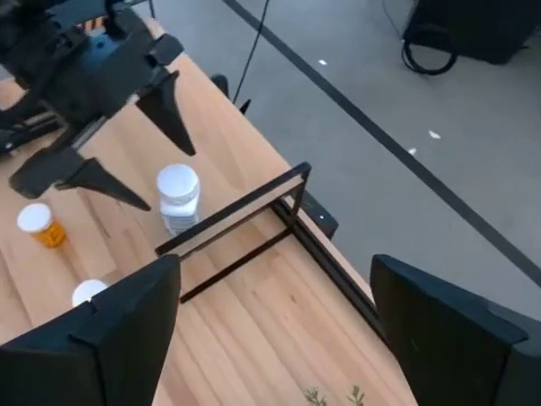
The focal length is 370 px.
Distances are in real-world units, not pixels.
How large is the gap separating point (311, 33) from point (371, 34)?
367mm

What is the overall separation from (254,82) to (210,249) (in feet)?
5.189

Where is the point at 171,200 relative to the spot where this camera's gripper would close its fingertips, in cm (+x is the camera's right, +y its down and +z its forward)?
(-9.8, -2.2, 23.7)

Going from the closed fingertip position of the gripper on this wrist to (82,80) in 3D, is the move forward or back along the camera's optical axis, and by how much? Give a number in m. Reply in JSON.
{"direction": "forward", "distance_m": 0.143}

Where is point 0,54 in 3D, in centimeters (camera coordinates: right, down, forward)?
(-19.0, -10.4, 24.3)

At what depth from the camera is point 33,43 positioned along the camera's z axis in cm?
24.5

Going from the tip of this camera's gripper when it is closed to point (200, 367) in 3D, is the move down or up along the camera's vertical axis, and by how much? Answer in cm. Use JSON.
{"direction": "down", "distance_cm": 19.8}

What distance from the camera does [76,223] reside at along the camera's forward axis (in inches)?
22.06

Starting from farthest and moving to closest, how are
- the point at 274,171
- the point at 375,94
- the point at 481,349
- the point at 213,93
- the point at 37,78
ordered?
the point at 375,94
the point at 213,93
the point at 274,171
the point at 37,78
the point at 481,349

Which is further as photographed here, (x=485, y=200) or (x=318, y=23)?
(x=318, y=23)

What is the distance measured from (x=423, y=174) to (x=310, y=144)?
54.1cm

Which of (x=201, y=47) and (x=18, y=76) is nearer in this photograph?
(x=18, y=76)

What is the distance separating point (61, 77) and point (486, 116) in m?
2.188

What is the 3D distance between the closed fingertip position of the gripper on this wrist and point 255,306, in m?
0.436

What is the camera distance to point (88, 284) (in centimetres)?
45.1

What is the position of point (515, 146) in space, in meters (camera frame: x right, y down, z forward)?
(1.220, -0.284, 1.904)

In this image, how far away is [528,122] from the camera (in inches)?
78.79

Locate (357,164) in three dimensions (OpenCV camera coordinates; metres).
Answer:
(0.406, -0.182, 1.752)

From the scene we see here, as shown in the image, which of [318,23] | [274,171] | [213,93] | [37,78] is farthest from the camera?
[318,23]

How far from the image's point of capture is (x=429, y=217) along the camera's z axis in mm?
1641

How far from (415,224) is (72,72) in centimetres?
156.8

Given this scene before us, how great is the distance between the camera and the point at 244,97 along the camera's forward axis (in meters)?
1.911

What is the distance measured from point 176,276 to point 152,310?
0.019 m

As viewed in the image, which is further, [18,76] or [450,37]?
[450,37]

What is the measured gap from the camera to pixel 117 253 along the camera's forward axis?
54.4cm

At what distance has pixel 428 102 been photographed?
201.1 cm

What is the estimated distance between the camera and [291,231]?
0.588 meters
